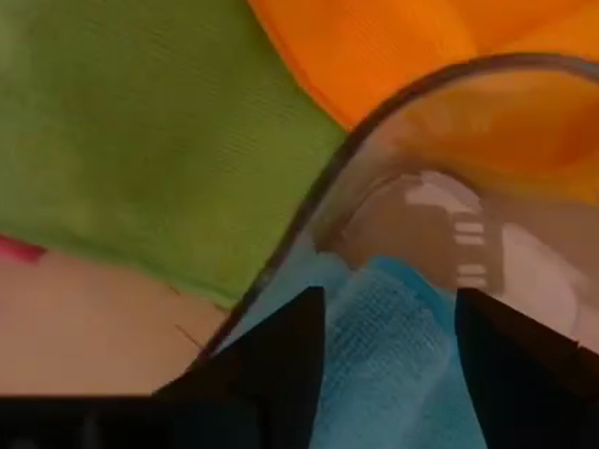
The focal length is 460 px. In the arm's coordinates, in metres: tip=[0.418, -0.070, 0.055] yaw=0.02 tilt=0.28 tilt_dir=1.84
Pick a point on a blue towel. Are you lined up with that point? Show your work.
Blue towel: at (377, 384)
Where the gripper would land: (400, 298)
Error right in the image ≈ -0.006 m
Error up in the image ≈ -0.024 m
Image right, in the arm's axes = (cos(yaw), sin(yaw)) = (cos(0.02), sin(0.02)) = (1.000, 0.020)
Image up, in the arm's axes = (-sin(yaw), cos(yaw)) = (-0.020, 1.000)
Move = error right × image right + error up × image up = -0.006 × (1.000, 0.020) + (-0.024) × (-0.020, 1.000) = (-0.006, -0.024) m
Target = tip + move = (0.418, -0.070) + (-0.006, -0.024) = (0.412, -0.094) m
Length of the move = √((-0.006)² + (-0.024)²) = 0.025 m
Lined up (within 0.02 m)? 0.025 ≥ 0.02, so no
